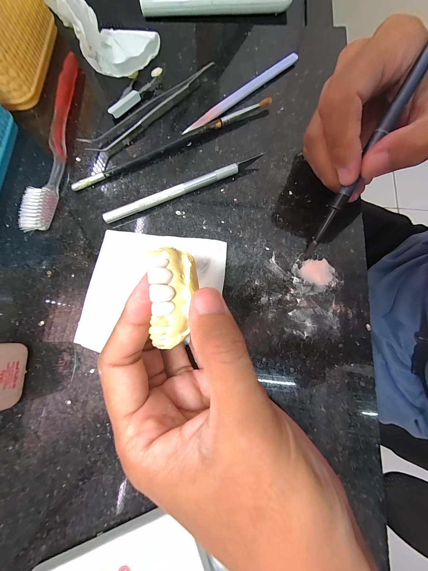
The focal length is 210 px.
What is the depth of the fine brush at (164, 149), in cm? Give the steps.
Opposite edges: (73, 191), (272, 101)
True size parallel to the image plane ≈ 19.0 cm
Size in pixels = sqrt((272 - 73)^2 + (191 - 101)^2) = 218 px
Depth = focal length * true size / size in pixels = 210 * 19.0 / 218 = 18.3 cm
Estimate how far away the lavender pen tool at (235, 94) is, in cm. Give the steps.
Opposite edges: (183, 135), (297, 54)
True size parallel to the image plane ≈ 13.0 cm
Size in pixels = sqrt((297 - 183)^2 + (135 - 54)^2) = 140 px
Depth = focal length * true size / size in pixels = 210 * 13.0 / 140 = 19.5 cm
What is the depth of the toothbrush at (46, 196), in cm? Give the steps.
Opposite edges: (75, 55), (25, 232)
True size parallel to the image plane ≈ 16.0 cm
Size in pixels = sqrt((75 - 25)^2 + (232 - 55)^2) = 184 px
Depth = focal length * true size / size in pixels = 210 * 16.0 / 184 = 18.3 cm
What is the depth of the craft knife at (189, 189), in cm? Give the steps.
Opposite edges: (102, 218), (261, 156)
True size parallel to the image plane ≈ 13.9 cm
Size in pixels = sqrt((261 - 102)^2 + (218 - 156)^2) = 171 px
Depth = focal length * true size / size in pixels = 210 * 13.9 / 171 = 17.1 cm
